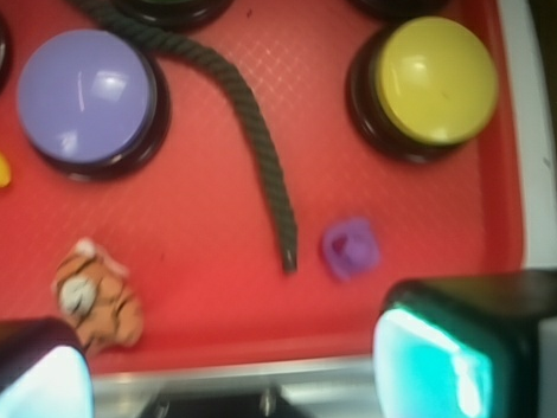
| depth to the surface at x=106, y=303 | 20.4 centimeters. |
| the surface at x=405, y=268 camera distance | 25.8 centimeters. |
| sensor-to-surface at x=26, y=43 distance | 22.7 centimeters. |
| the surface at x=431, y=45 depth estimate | 22.3 centimeters. |
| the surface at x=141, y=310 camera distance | 23.2 centimeters. |
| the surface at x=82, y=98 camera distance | 19.6 centimeters. |
